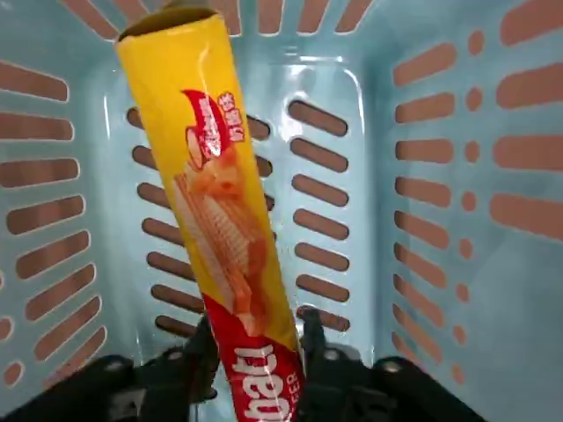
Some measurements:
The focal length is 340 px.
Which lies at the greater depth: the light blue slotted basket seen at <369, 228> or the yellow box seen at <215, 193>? light blue slotted basket
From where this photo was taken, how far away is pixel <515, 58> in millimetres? 105
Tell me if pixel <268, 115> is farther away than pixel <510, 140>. yes
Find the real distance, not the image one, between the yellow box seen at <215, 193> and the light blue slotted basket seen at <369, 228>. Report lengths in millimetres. 143
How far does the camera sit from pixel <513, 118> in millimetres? 108
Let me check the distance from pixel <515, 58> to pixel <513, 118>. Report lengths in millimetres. 18
